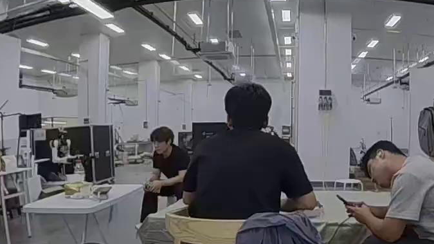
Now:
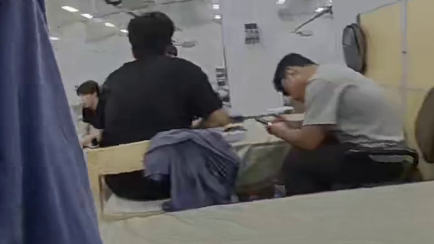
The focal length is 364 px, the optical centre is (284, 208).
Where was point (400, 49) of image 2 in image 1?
out of view
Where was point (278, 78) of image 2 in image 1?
[365, 160]
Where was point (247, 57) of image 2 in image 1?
[318, 122]
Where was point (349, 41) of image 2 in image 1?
[426, 125]
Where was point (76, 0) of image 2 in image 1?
[157, 41]
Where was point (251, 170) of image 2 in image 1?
out of view
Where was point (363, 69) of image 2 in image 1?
out of view
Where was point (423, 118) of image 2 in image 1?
out of view
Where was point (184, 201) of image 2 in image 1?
out of view
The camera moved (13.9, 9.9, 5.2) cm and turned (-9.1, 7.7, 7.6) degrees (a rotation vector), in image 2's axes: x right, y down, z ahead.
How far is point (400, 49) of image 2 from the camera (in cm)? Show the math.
Same point in image 1: out of view, so can't triangulate
Depth by eye ≈ 237.8 cm
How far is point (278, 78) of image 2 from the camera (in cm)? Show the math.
Same point in image 1: (365, 160)
Lens distortion: too large to triangulate
Depth by eye ≈ 177.0 cm
